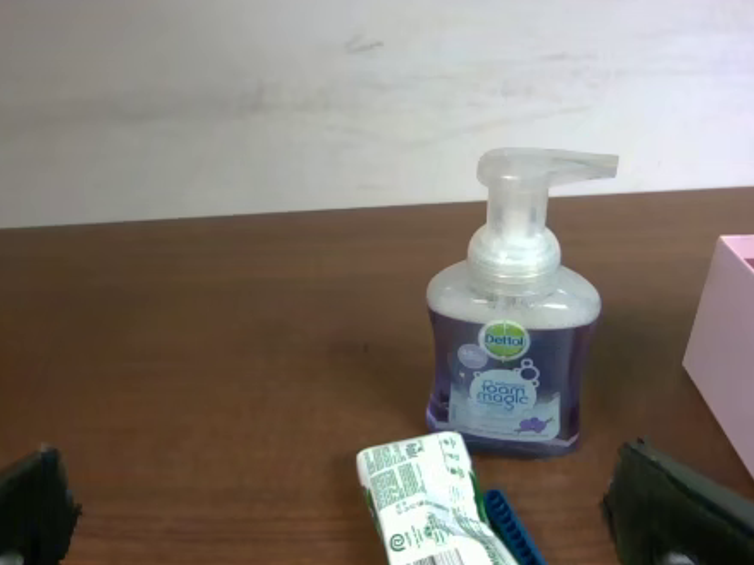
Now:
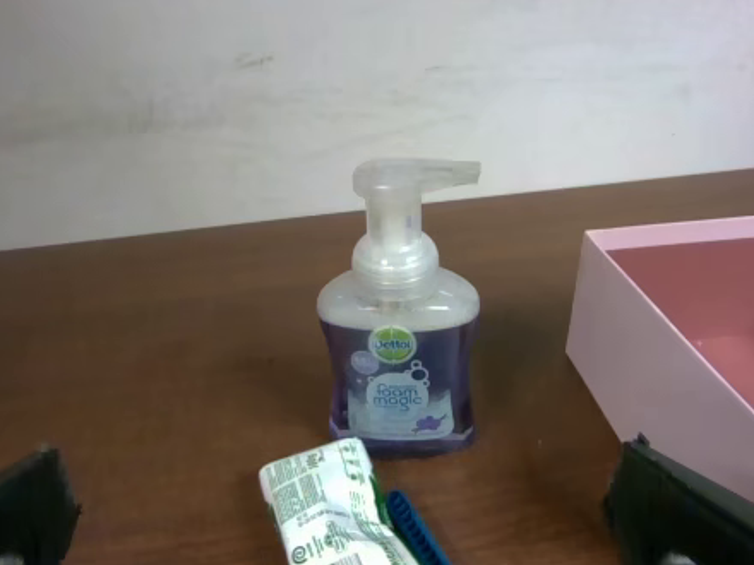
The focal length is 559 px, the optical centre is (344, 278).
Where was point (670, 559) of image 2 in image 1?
on the gripper
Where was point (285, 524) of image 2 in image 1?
[383, 510]
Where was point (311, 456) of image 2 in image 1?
[410, 445]
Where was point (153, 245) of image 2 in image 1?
[255, 225]
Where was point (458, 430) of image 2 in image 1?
[563, 435]
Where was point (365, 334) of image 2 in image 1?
[477, 328]
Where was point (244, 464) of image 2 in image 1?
[338, 447]
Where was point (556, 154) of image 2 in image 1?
[679, 153]
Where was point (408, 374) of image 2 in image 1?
[517, 372]
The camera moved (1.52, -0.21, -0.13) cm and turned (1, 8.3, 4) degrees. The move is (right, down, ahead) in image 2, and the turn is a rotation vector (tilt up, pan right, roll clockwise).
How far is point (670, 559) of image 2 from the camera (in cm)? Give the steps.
In image 1: it moves with the camera, so can't triangulate
Estimated depth ≈ 8.0 cm
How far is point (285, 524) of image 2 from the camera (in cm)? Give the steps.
In image 1: (383, 510)
Lens distortion: small
Without the rotation = (383, 510) rotated by (-1, -8.3, -4) degrees = (318, 521)
Parallax in x = 318 − 285 = 33 px
Pixels from centre = 318 − 344 = -26 px
Depth = (focal length × move right − pixels from centre × move ahead) ÷ parallax = (559 × 1.52 − (-26) × (-0.13)) ÷ 33 = (849.68 − 3.38) ÷ 33 = 846.3 ÷ 33 = 25.6 cm
